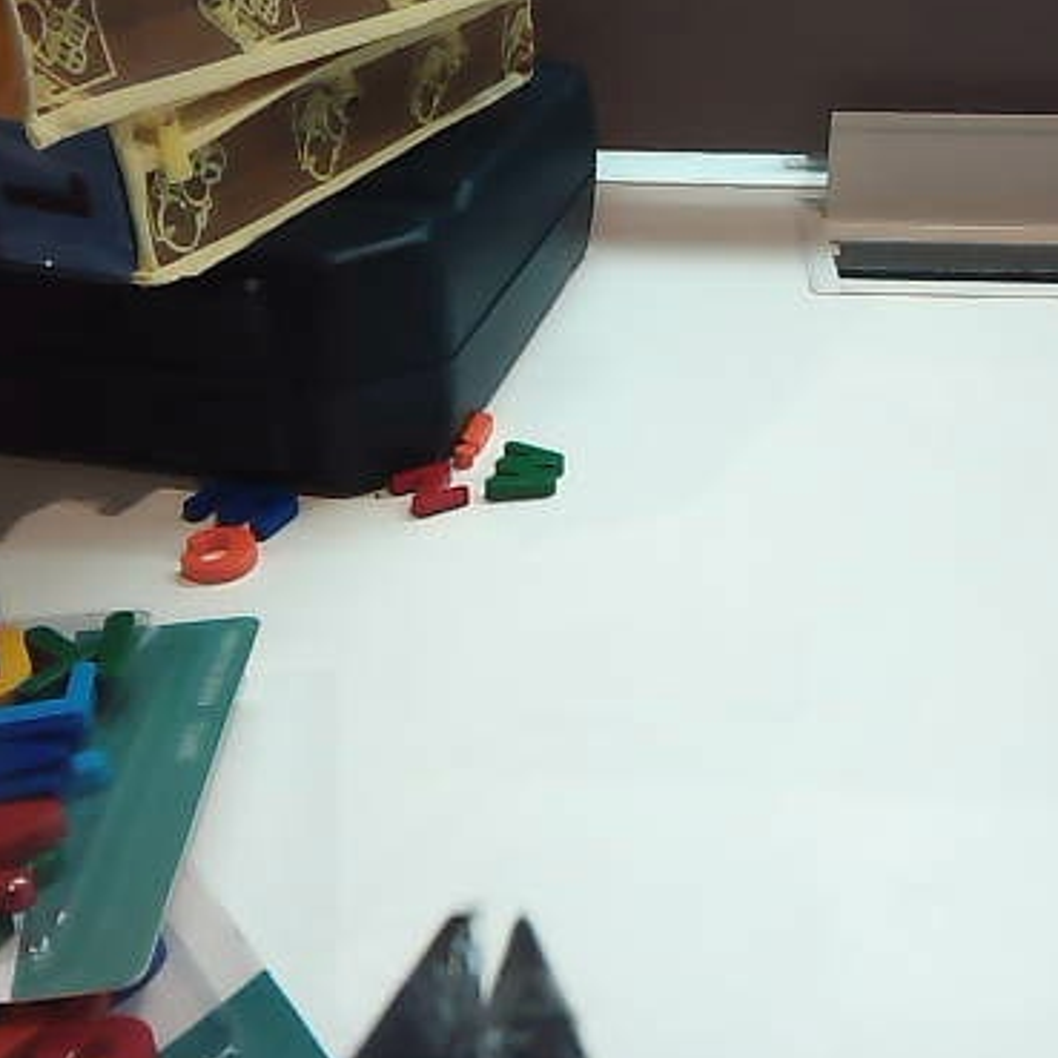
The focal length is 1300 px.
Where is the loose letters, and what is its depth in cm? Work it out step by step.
Location: (529, 485)
Endpoints: (488, 471), (563, 471)
Apparent size = 563 - 488 = 75 px
Real size ≈ 2.6 cm
Depth = focal length * real size / apparent size = 1300 * 2.6 / 75 = 45.1 cm
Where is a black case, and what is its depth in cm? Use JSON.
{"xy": [245, 322], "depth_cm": 40.7}
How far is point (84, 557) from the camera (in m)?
0.411
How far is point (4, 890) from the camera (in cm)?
24.2
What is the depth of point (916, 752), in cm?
33.4
